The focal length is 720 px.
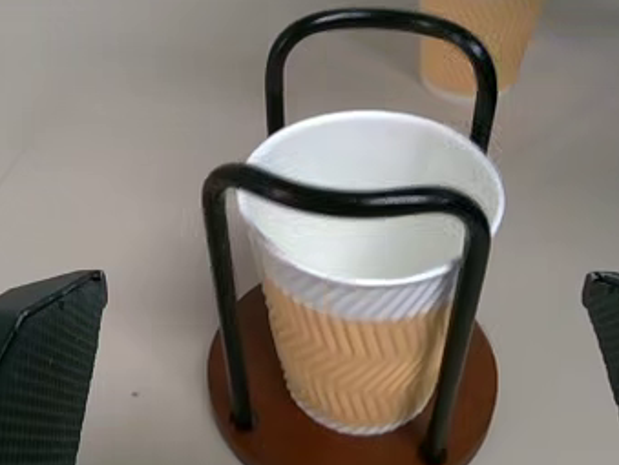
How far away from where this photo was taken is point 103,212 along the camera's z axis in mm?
333

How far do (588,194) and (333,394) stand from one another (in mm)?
185

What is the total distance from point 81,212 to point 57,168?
4.0cm

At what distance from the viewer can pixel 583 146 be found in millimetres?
366

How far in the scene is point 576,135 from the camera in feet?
1.228

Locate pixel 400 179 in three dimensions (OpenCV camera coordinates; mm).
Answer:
(28, -17, 229)

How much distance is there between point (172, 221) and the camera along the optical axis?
328 millimetres

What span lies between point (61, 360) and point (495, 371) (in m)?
0.201

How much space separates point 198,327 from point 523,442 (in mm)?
126

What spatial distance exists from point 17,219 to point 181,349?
4.58 inches

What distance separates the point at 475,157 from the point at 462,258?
4.7cm

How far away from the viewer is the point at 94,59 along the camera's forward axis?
43.7 cm

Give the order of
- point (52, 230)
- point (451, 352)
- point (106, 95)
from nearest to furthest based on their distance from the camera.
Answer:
point (451, 352)
point (52, 230)
point (106, 95)

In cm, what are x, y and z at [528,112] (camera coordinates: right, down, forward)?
(11.6, -6.4, 39.0)

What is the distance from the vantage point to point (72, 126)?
0.385 meters

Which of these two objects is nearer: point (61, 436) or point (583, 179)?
point (61, 436)

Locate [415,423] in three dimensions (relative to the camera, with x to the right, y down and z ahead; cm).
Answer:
(3.5, 6.4, 24.0)

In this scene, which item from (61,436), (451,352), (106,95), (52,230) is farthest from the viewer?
(106,95)

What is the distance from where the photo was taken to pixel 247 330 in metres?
0.268

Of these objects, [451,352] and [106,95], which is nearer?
[451,352]

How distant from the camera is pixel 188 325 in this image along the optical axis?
0.927 feet

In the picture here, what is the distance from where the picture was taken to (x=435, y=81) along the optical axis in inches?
15.71
